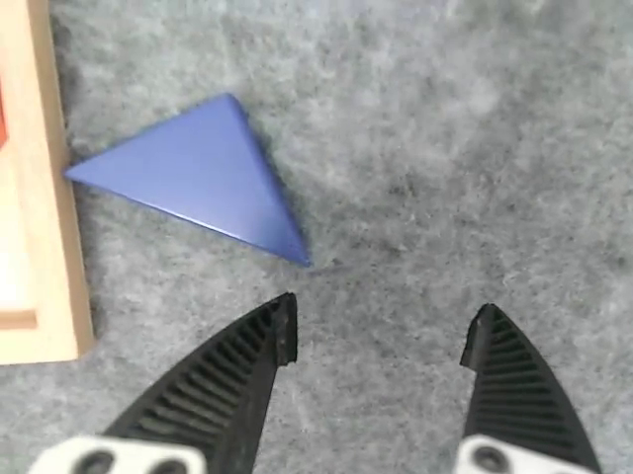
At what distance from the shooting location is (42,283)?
0.390 feet

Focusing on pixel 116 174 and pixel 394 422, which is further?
pixel 394 422

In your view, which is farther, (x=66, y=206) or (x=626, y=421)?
(x=626, y=421)

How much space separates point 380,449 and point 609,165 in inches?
4.24

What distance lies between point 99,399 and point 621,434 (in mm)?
164

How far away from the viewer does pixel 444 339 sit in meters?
0.135

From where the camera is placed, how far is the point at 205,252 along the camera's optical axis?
0.421 ft

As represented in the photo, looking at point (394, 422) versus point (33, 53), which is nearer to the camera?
point (33, 53)

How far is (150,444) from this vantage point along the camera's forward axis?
0.074 metres

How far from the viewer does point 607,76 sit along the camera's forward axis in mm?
122

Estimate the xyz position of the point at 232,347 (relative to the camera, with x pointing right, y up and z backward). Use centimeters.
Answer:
(-1.8, -2.6, -10.1)

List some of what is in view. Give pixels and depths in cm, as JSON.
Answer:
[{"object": "indigo triangle", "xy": [193, 178], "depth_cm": 11.7}]

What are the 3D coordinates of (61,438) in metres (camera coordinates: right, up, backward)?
(-0.076, -0.063, -0.138)

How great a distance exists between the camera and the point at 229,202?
11.8 cm

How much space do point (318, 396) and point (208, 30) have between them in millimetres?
109

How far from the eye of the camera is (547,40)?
0.120 metres

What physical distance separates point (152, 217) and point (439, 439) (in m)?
0.110

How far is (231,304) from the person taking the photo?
13.1 cm
